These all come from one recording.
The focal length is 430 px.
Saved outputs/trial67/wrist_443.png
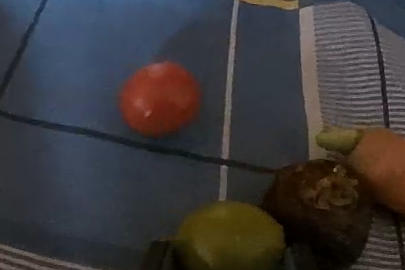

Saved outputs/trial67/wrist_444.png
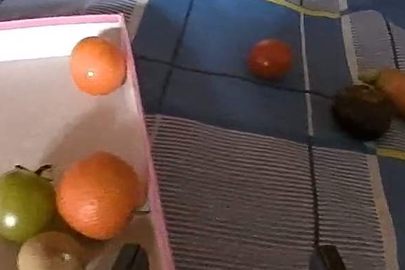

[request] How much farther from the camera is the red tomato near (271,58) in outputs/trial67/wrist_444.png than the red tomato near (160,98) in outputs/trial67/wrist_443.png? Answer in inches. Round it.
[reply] 5 inches
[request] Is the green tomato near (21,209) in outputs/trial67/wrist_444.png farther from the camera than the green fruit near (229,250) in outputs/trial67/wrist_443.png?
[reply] Yes
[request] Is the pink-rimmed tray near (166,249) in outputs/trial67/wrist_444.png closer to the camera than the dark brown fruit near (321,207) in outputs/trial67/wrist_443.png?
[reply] No
